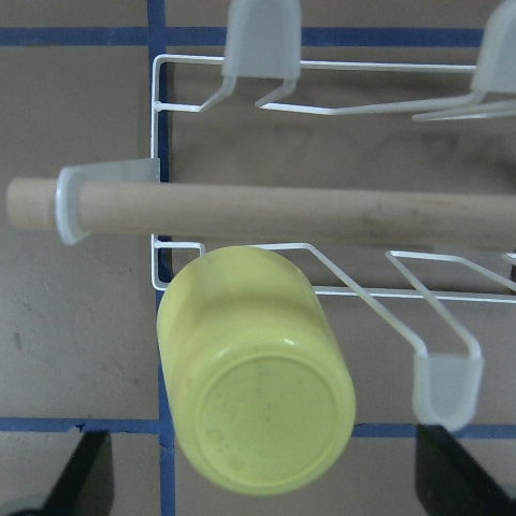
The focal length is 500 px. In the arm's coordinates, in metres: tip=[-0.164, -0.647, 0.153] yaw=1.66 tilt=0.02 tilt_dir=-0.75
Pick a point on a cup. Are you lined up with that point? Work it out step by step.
Cup: pixel (254, 372)
Where the gripper would land: (260, 437)
Error right in the picture ~ -0.002 m
Error up in the picture ~ 0.026 m
Picture right, in the arm's axes = (cos(yaw), sin(yaw)) = (cos(1.66), sin(1.66)) = (-0.089, 0.996)
Picture up, in the arm's axes = (-sin(yaw), cos(yaw)) = (-0.996, -0.089)
Move = error right * picture right + error up * picture up = -0.002 * (-0.089, 0.996) + 0.026 * (-0.996, -0.089) = (-0.026, -0.004) m
New position = tip + move = (-0.164, -0.647) + (-0.026, -0.004) = (-0.190, -0.651) m
Distance to move = sqrt((-0.026)**2 + (-0.004)**2) = 0.026 m
Lined up (within 0.02 m)? 0.026 >= 0.02, so no
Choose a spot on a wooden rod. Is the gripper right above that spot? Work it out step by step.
Wooden rod: pixel (307, 213)
Where the gripper would land: (260, 437)
Error right in the picture ~ 0.012 m
Error up in the picture ~ 0.073 m
Picture right, in the arm's axes = (cos(yaw), sin(yaw)) = (cos(1.66), sin(1.66)) = (-0.089, 0.996)
Picture up, in the arm's axes = (-sin(yaw), cos(yaw)) = (-0.996, -0.089)
Move = error right * picture right + error up * picture up = 0.012 * (-0.089, 0.996) + 0.073 * (-0.996, -0.089) = (-0.074, 0.005) m
New position = tip + move = (-0.164, -0.647) + (-0.074, 0.005) = (-0.238, -0.642) m
Distance to move = sqrt((-0.074)**2 + 0.005**2) = 0.074 m
Lined up (within 0.02 m)? 0.074 >= 0.02, so no
